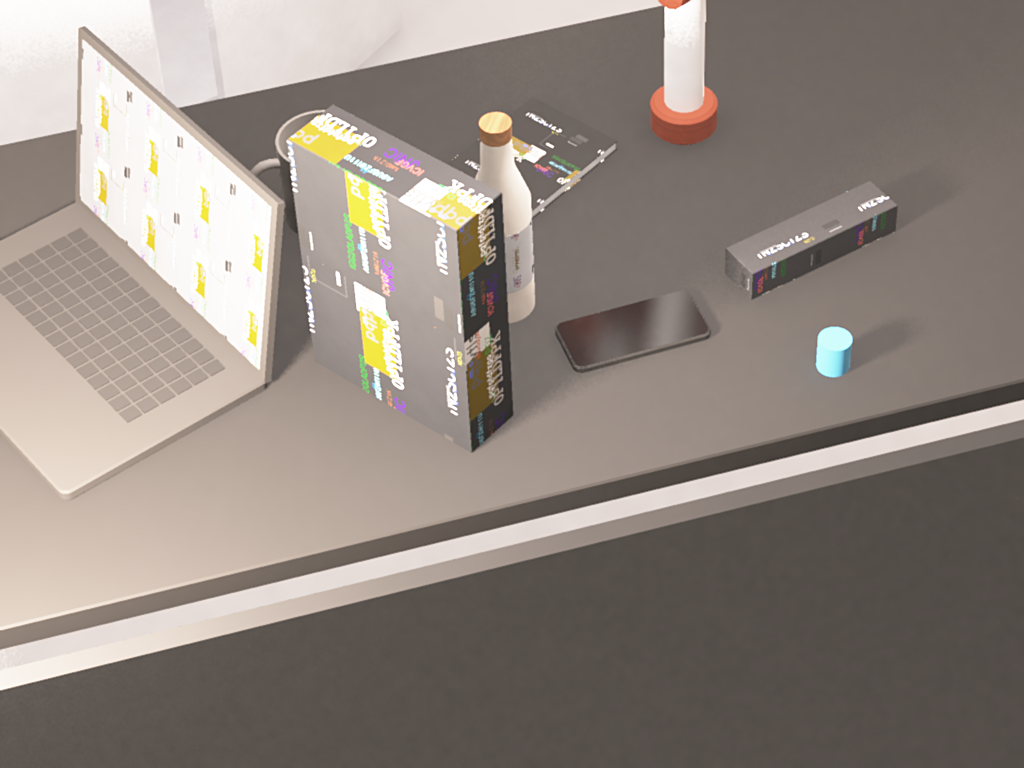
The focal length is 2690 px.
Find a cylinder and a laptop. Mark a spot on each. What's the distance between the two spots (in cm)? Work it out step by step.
Cylinder: pixel (834, 351), depth ≈ 254.0 cm
Laptop: pixel (135, 287), depth ≈ 266.7 cm
Difference in the image plane ≈ 68.2 cm
Depth difference = 266.7 - 254.0 = 12.7 cm
Straight-line distance = √(difference in the image plane² + depth difference²) = √(68.2² + 12.7²) = 69.4 cm
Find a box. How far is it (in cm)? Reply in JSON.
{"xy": [404, 276], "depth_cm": 240.7}
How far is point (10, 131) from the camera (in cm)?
368.9
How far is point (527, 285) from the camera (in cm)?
261.0
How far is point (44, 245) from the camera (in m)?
2.716
